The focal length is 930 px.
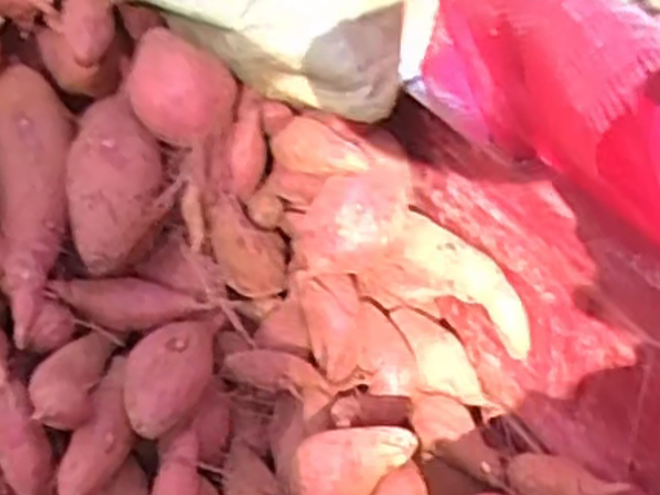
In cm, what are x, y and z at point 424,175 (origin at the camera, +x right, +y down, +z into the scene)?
(10.3, -7.6, 100.5)

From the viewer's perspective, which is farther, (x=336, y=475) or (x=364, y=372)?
(x=364, y=372)

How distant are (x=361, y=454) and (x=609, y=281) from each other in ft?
0.848

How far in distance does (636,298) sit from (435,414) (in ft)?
0.969

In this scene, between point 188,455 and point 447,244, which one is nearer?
point 188,455

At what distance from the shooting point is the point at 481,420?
951mm

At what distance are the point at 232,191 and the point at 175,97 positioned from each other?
96mm

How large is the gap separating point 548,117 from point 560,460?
1.018 feet

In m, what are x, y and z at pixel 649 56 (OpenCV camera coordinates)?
(0.207, -0.123, 0.598)

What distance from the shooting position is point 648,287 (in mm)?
682

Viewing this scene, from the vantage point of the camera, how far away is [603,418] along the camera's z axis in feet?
2.670

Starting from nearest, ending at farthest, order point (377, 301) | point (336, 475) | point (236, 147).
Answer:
point (336, 475) → point (236, 147) → point (377, 301)

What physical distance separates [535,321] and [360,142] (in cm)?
24.7

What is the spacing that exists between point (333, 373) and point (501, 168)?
0.874 feet

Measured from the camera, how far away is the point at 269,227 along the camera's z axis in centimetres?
94.0

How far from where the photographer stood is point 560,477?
30.93 inches

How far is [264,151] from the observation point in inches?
34.60

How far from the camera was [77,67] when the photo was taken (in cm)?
85.0

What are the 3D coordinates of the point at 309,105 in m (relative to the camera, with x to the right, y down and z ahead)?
(-0.017, -0.129, 0.889)

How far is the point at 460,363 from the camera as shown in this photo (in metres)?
0.968

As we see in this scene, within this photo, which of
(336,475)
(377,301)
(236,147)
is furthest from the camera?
(377,301)

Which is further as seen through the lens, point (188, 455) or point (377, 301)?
point (377, 301)

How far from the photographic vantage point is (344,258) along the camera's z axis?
913mm
